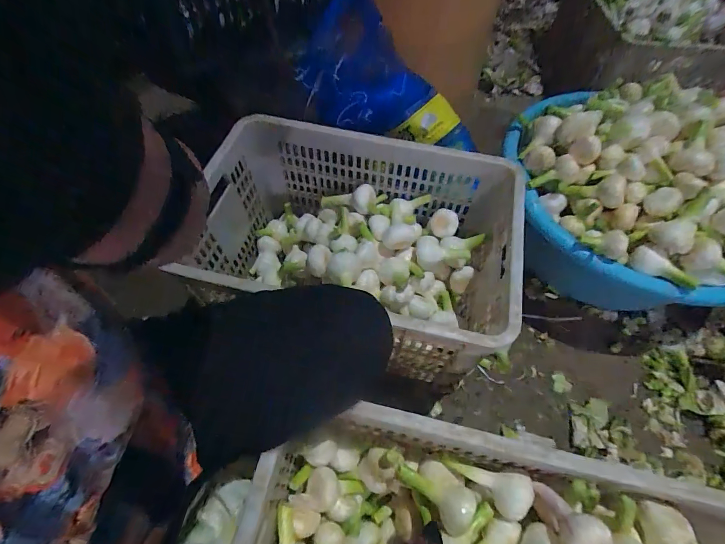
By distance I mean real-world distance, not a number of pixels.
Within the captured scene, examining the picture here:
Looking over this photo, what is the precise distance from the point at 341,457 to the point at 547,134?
0.700 meters

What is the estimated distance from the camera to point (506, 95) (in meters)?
1.239

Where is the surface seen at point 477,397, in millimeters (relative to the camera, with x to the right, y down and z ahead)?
(225, 247, 692)

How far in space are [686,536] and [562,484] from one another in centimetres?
11.2

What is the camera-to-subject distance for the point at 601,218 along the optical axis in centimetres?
64.8

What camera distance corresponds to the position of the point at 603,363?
73.2 centimetres

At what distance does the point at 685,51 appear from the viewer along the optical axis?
89.0 centimetres

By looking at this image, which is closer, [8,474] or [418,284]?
[8,474]

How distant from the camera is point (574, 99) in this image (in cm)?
84.2

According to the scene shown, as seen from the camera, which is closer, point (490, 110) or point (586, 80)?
point (586, 80)

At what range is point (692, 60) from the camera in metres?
0.933

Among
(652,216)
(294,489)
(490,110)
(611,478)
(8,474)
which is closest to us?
(8,474)

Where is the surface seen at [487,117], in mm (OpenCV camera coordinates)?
(465, -578, 1307)

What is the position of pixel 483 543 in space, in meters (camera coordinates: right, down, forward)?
(0.141, 0.317, 0.411)

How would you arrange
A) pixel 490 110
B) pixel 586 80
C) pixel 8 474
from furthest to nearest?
pixel 490 110, pixel 586 80, pixel 8 474

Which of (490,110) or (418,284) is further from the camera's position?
(490,110)

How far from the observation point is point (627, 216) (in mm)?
633

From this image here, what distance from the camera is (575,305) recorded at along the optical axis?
0.785 metres

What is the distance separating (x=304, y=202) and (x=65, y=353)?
2.172 feet

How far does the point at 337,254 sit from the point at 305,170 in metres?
0.238

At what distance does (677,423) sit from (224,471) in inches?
31.77

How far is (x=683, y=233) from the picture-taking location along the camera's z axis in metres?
0.545

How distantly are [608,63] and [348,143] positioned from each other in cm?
84.9
